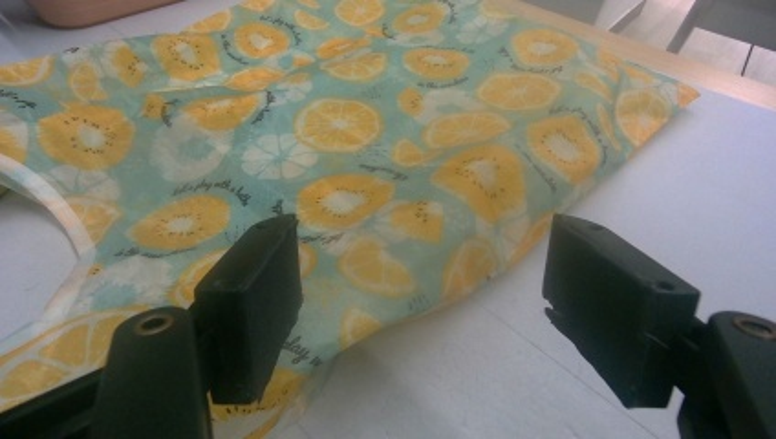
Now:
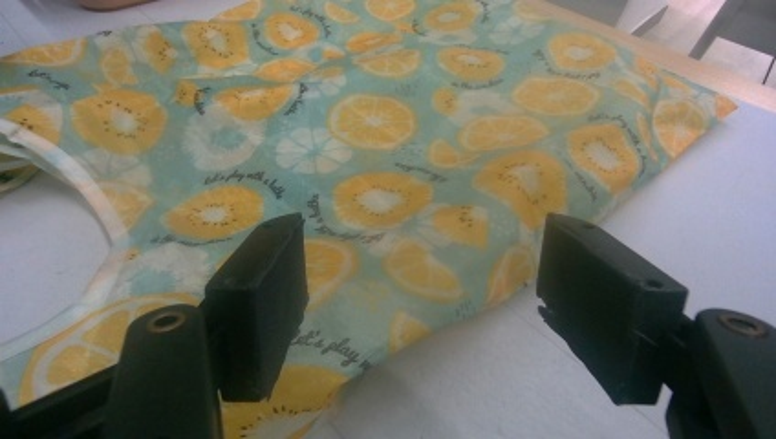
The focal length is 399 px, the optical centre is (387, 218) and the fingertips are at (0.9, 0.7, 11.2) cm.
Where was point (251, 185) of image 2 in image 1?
[218, 194]
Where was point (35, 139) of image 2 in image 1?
[2, 159]
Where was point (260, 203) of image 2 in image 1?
[227, 211]
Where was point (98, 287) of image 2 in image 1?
[58, 303]
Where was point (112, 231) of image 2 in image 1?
[80, 246]
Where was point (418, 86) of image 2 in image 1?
[383, 88]
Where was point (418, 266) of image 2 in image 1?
[371, 262]
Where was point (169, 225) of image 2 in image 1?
[134, 238]
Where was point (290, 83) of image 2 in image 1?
[257, 92]
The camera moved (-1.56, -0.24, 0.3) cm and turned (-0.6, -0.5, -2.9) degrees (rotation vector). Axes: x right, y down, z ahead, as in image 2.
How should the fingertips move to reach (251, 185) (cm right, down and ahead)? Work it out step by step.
In image 1: (218, 194)
Lens distortion: small
With the camera's turn undone = (218, 194) rotated by (0.6, 0.5, 2.9) degrees = (223, 181)
Disparity in x = 223 − 251 = -28 px
Pixels from centre = 223 − 387 = -164 px
Depth = (focal length × move right − pixels from centre × move ahead) / disparity = (399 × (-1.56) − (-164) × 0.3) / (-28) = (-622.44 − (-49.2)) / (-28) = -573.24 / (-28) = 20.5 cm
Right of the camera = (x − centre x) × depth / focal length = (251 − 387) × 20.5 / 399 = -7.0 cm
Down from the camera = (y − centre y) × depth / focal length = (185 − 218) × 20.5 / 399 = -1.7 cm
From the fingertips = (right, down, depth) − fingertips = (-7.0, -1.7, 20.5) − (0.9, 0.7, 11.2) = (-7.9, -2.4, 9.3) cm
Between the fingers? no
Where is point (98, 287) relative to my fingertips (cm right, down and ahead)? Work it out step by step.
In image 1: (58, 303)
Lens distortion: small
With the camera's turn undone = (58, 303) rotated by (0.6, 0.5, 2.9) degrees = (61, 282)
Disparity in x = 61 − 98 = -37 px
Pixels from centre = 61 − 387 = -326 px
Depth = (focal length × move right − pixels from centre × move ahead) / disparity = (399 × (-1.56) − (-326) × 0.3) / (-37) = (-622.44 − (-97.8)) / (-37) = -524.64 / (-37) = 14.2 cm
Right of the camera = (x − centre x) × depth / focal length = (98 − 387) × 14.2 / 399 = -10.3 cm
Down from the camera = (y − centre y) × depth / focal length = (287 − 218) × 14.2 / 399 = 2.5 cm
From the fingertips = (right, down, depth) − fingertips = (-10.3, 2.5, 14.2) − (0.9, 0.7, 11.2) = (-11.2, 1.8, 3.0) cm
Between the fingers? no
